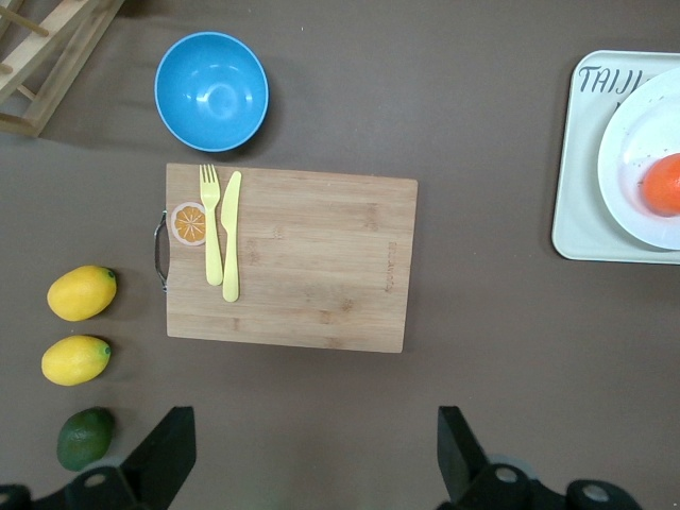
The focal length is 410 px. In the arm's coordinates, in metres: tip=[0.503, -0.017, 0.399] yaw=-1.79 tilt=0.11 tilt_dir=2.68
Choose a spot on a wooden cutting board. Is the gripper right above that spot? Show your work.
Wooden cutting board: at (326, 238)
Spot straight below the gripper: (343, 249)
Gap right in the picture ~ -0.021 m
Gap up in the picture ~ 0.016 m
Picture right, in the arm's axes = (cos(yaw), sin(yaw)) = (cos(-1.79), sin(-1.79)) = (-0.217, -0.976)
Picture up, in the arm's axes = (-sin(yaw), cos(yaw)) = (0.976, -0.217)
Move = gap right * picture right + gap up * picture up = -0.021 * (-0.217, -0.976) + 0.016 * (0.976, -0.217) = (0.020, 0.017) m
Target = tip + move = (0.503, -0.017) + (0.020, 0.017) = (0.523, 0.000) m
Length of the move = sqrt(0.020**2 + 0.017**2) = 0.026 m
Lined up (within 0.02 m)? 0.026 >= 0.02, so no
